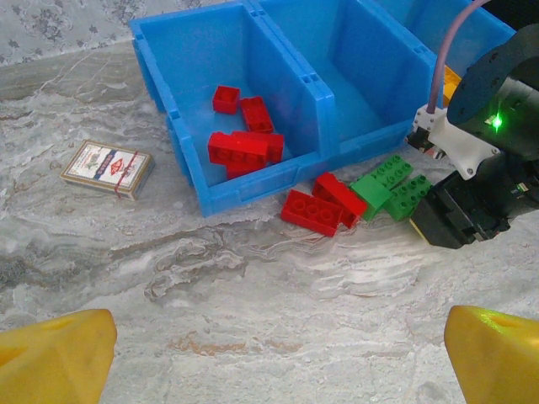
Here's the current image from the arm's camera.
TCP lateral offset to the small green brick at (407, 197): 152 millimetres right.
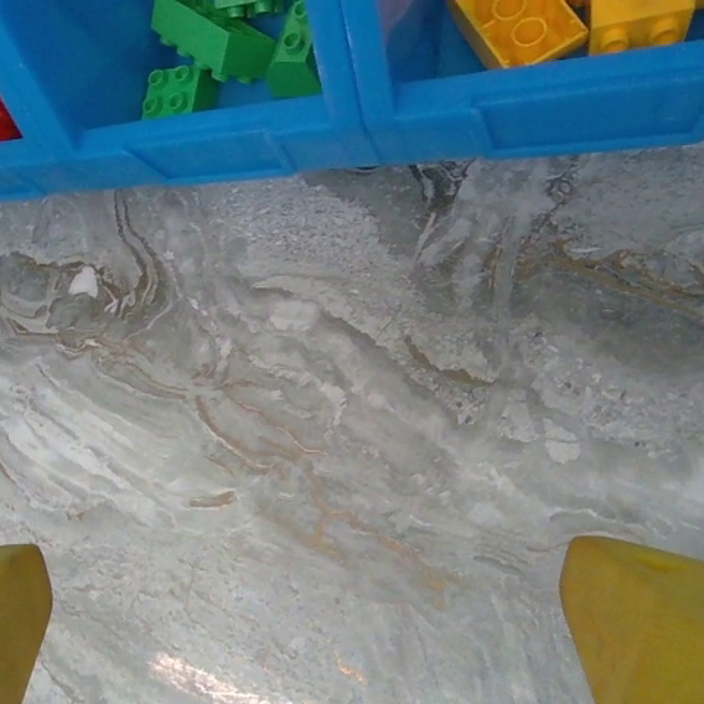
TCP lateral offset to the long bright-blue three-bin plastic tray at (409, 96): 39 millimetres right.
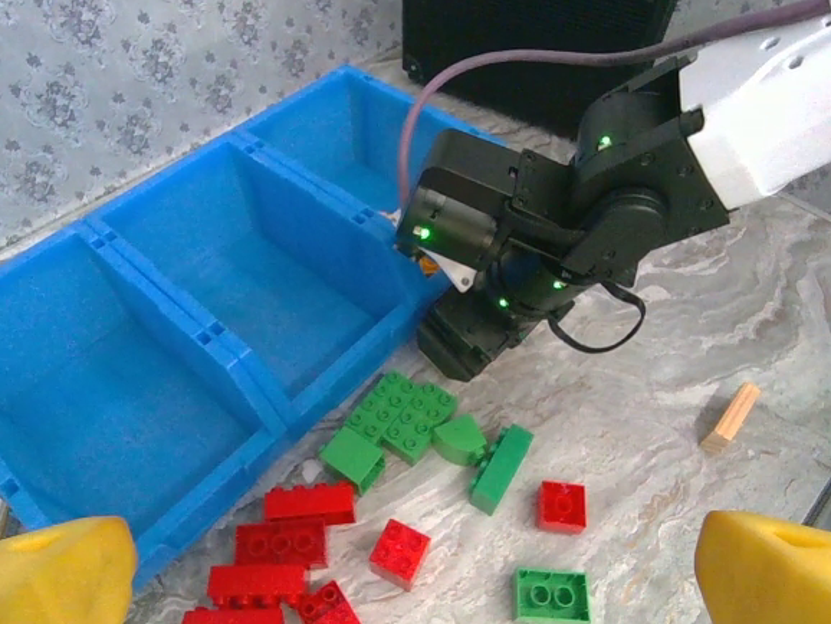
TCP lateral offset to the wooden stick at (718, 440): 243 millimetres right.
